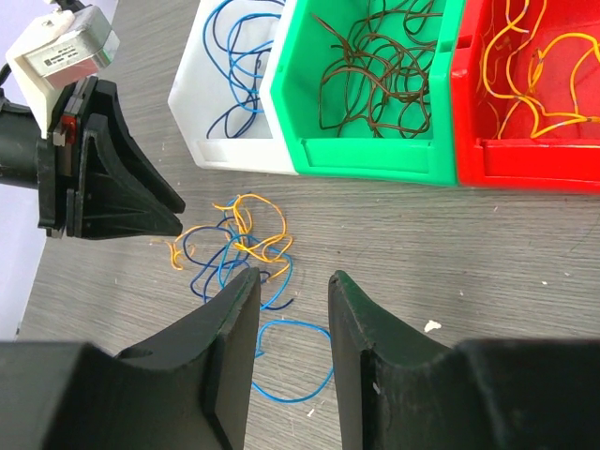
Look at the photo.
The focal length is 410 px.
Prompt: whats closer to the camera pixel [22, 162] or pixel [40, 45]
Response: pixel [40, 45]

Prompt: Which object has the greater depth, pixel [181, 186] or pixel [405, 243]?
Response: pixel [181, 186]

Prompt: Estimate depth: pixel [102, 47]. Use inches. No need to be exact.
Response: 9 inches

Prompt: What's the distance from my viewpoint to pixel [485, 213], in inches? No need to be exact.
Response: 10 inches

Prompt: Estimate depth: pixel [437, 271]. Use inches. No need to be exact.
Response: 10 inches

Prompt: If you stretched a string from pixel [485, 213] straight to pixel [102, 47], how long would it be, in inches? No need to be exact.
Response: 10 inches

